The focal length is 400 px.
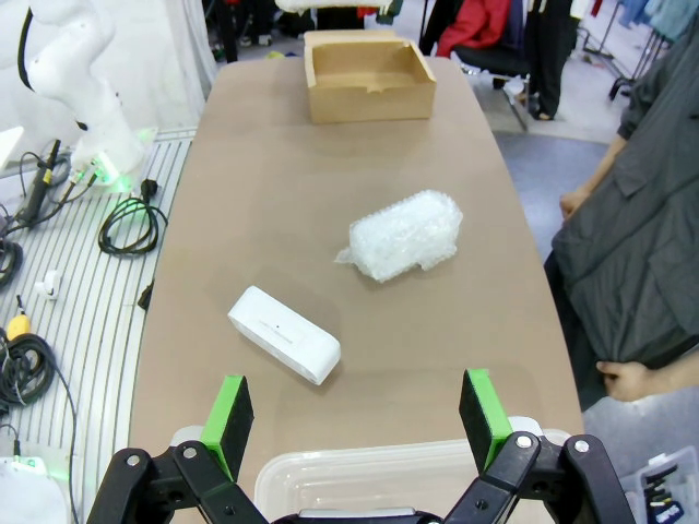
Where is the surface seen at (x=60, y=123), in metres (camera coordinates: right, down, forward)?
(-1.634, -0.830, 1.713)

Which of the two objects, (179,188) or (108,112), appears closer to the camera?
(179,188)

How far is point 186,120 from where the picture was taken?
1.937 meters

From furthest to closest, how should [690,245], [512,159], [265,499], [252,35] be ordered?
[252,35], [512,159], [690,245], [265,499]

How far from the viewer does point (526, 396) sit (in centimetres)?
47.0

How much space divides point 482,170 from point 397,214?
26.6cm

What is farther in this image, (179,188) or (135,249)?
(135,249)

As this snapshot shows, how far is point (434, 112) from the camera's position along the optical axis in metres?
0.774

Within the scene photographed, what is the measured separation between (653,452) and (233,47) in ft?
9.657

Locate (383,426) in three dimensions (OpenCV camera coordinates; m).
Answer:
(0.040, 0.186, 0.454)

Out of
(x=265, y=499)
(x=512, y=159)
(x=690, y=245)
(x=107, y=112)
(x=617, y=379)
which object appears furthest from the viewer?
(x=512, y=159)

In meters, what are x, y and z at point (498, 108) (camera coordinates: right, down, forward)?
(0.964, -1.056, 2.326)

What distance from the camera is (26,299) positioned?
667 mm

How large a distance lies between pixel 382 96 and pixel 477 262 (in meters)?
0.364

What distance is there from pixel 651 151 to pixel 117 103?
1045mm

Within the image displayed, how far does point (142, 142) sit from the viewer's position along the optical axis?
2.922ft

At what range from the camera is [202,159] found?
0.691 meters

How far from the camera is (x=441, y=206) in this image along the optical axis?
0.527m

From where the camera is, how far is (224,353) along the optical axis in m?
0.499

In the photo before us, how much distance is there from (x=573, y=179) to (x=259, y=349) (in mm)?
2185

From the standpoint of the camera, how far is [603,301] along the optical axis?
1.945 feet

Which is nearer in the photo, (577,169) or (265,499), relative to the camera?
(265,499)

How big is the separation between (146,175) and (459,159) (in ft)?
2.326
